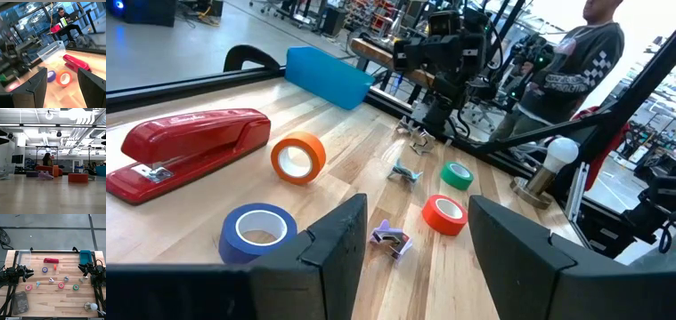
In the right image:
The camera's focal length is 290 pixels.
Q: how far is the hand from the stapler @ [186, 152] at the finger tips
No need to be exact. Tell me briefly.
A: 272 mm in a straight line.
